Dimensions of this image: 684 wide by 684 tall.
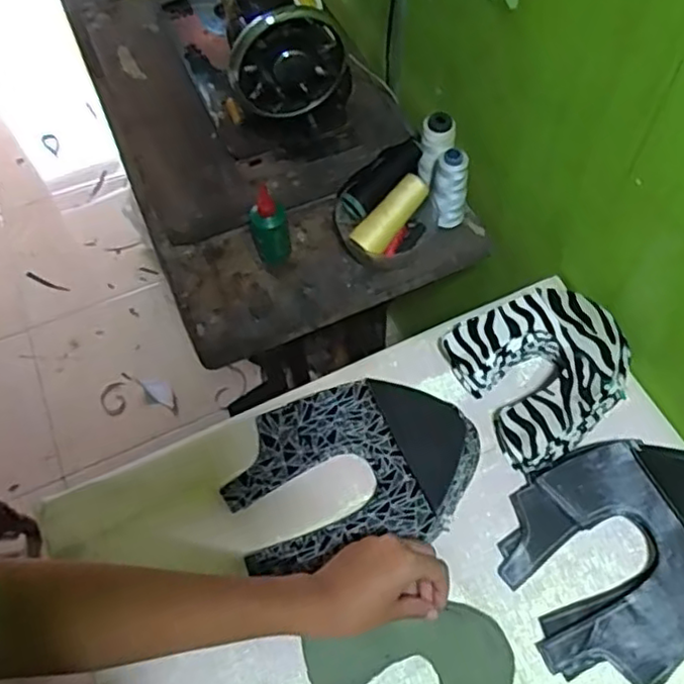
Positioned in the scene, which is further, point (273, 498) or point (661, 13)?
point (273, 498)

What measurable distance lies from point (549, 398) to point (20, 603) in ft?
1.54

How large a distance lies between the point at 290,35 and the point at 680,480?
61.1 centimetres

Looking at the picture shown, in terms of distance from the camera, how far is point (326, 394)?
66.8 centimetres

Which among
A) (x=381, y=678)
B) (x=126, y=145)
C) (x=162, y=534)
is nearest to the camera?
(x=381, y=678)

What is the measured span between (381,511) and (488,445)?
0.14m

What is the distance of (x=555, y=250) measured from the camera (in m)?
0.78

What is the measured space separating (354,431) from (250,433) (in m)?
0.11

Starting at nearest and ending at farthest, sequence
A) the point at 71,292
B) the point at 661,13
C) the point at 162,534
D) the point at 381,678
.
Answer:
1. the point at 661,13
2. the point at 381,678
3. the point at 162,534
4. the point at 71,292

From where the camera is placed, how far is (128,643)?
44.4 centimetres

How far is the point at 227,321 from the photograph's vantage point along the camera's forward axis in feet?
2.55

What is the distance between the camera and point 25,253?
1759 mm

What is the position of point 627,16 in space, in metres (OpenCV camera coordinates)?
(0.242, -0.276, 0.515)

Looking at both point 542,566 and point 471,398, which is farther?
point 471,398

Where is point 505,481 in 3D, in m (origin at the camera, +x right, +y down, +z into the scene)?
(0.170, 0.143, 0.672)

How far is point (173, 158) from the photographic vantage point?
0.87 metres

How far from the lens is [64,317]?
1638 mm

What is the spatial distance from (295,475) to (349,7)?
99.6 cm

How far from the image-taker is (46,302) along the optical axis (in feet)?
5.45

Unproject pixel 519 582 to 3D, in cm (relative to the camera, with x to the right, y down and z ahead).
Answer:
(16.8, 22.4, 61.6)

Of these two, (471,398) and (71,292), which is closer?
(471,398)

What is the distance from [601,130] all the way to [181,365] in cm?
116.7

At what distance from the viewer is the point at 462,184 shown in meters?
0.77
